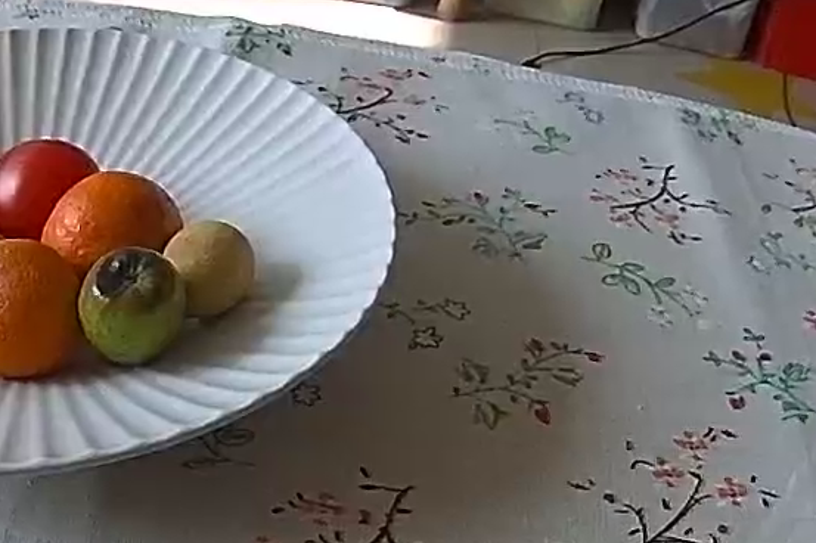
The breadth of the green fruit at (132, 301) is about 26 mm.
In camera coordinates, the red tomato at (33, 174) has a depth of 317 mm.
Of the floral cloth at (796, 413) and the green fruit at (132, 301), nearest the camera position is the green fruit.
